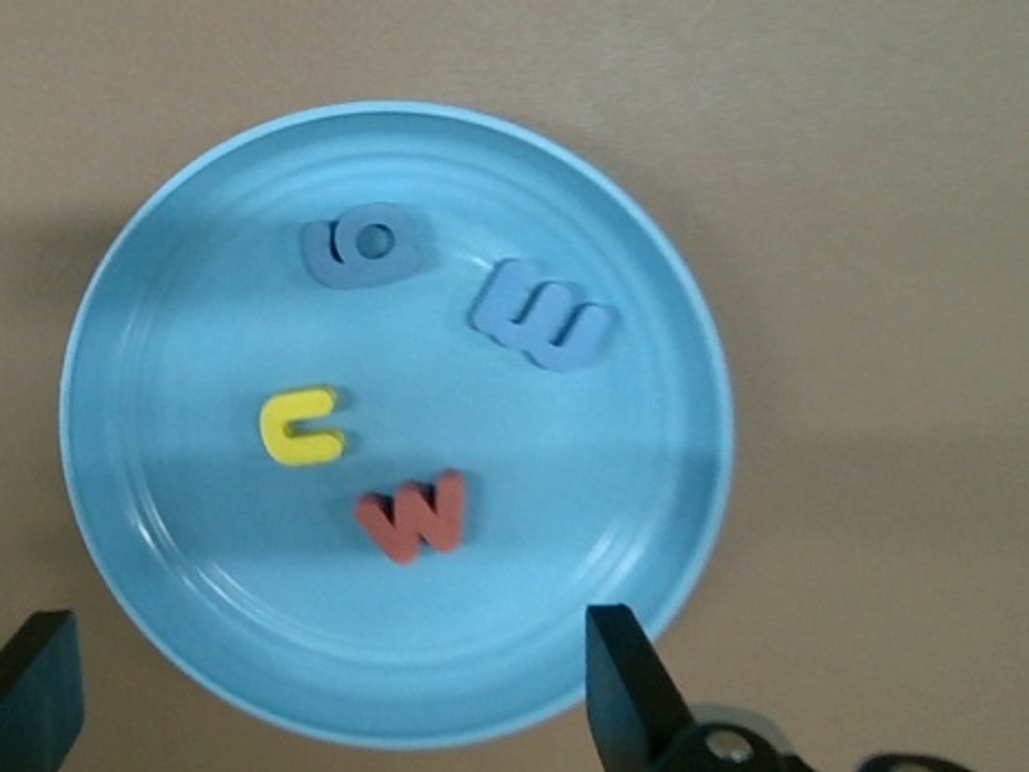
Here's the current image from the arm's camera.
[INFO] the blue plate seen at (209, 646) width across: 0.194 m.
